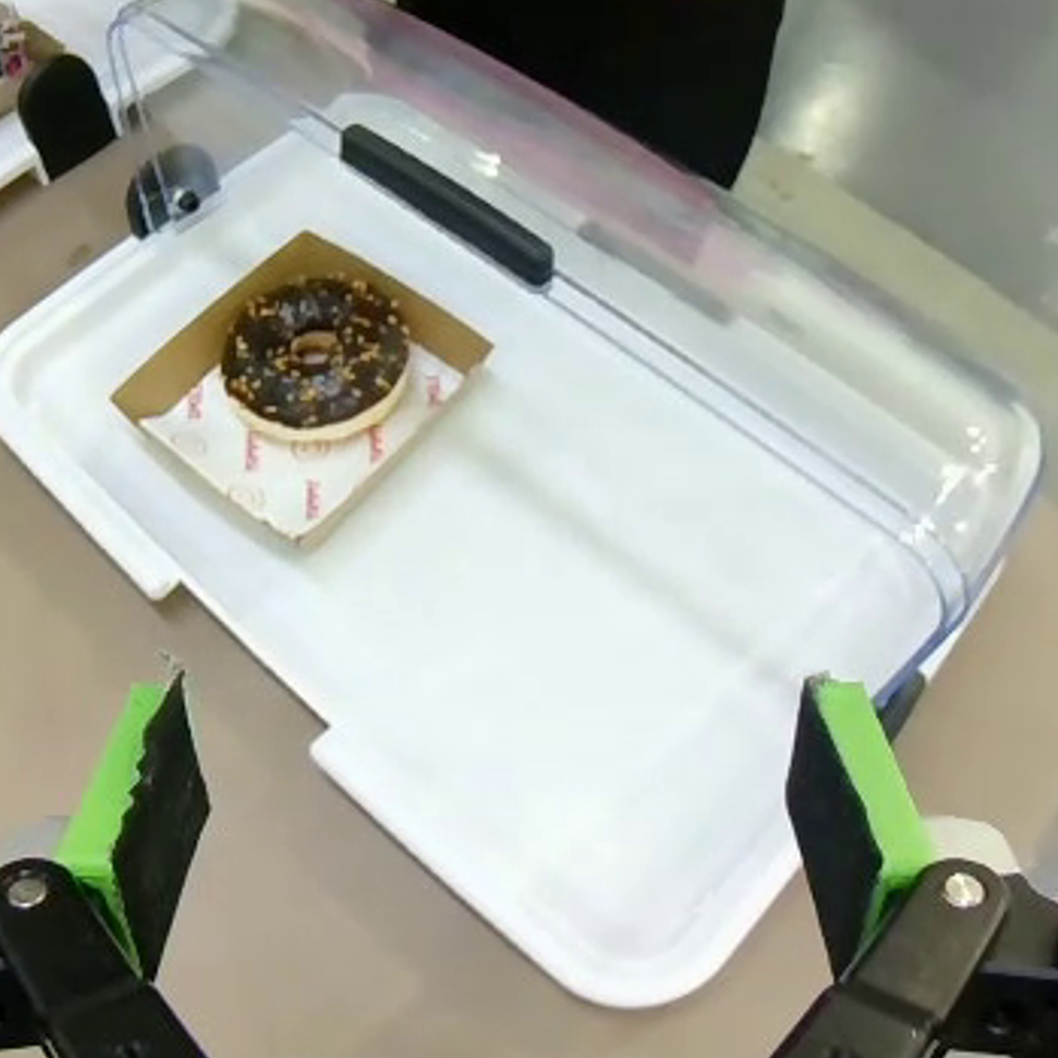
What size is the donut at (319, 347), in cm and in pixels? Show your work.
Physical span ≈ 9.2 cm
Opposite edges: (222, 359), (407, 359)
Span in pixels = 407 − 222 = 185 px
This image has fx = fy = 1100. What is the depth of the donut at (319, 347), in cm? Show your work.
Distance from the camera = focal length × physical span ÷ span in pixels = 1100 × 9.2 ÷ 185 = 54.7 cm
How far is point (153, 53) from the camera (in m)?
0.513
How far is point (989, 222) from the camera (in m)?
1.891
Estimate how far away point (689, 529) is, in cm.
50.7
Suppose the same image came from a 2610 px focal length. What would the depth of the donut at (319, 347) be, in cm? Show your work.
Distance from the camera = focal length × physical span ÷ span in pixels = 2610 × 9.2 ÷ 185 = 129.8 cm
